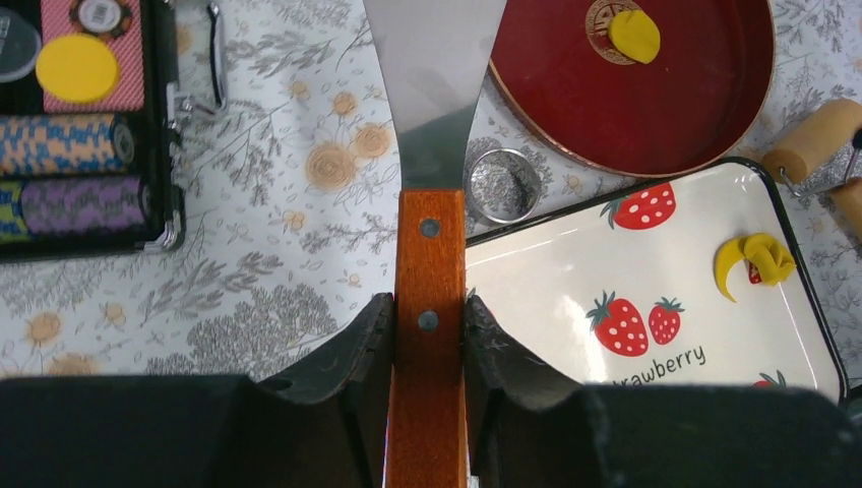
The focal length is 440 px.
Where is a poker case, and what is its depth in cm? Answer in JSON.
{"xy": [157, 122], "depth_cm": 29.9}
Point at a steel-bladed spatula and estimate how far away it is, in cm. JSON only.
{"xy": [435, 35], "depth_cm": 12.7}
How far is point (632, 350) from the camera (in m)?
0.382
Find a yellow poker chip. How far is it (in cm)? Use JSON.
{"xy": [76, 63], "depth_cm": 30.3}
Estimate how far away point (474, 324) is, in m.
0.112
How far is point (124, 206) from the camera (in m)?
0.282
